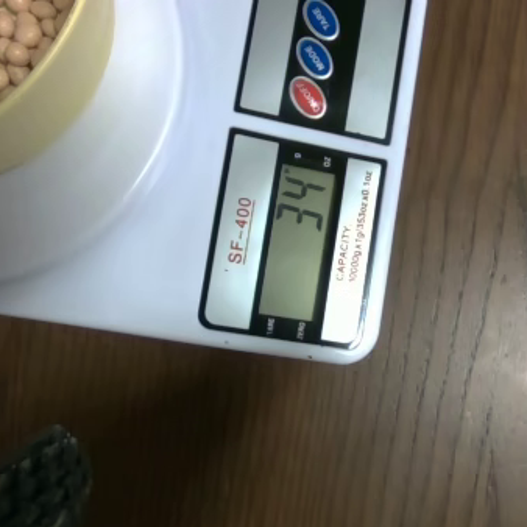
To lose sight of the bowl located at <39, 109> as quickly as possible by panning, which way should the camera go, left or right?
Right
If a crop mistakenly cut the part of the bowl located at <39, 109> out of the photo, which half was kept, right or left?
Right
